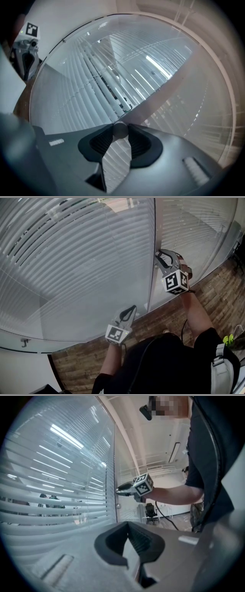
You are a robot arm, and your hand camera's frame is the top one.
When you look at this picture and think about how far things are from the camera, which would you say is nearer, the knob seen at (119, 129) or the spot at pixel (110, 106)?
It looks like the knob seen at (119, 129) is nearer.

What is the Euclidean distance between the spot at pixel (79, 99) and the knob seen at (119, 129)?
They're about 15.0 centimeters apart.

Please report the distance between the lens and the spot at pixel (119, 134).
Somewhere near 10.3 centimeters.

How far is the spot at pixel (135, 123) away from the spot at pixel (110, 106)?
Close to 7.1 centimeters.

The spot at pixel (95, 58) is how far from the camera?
Approximately 19.9 centimeters.

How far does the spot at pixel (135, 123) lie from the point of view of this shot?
It's about 10.3 centimeters away.

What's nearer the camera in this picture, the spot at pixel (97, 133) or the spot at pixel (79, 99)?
Pretty sure it's the spot at pixel (97, 133).

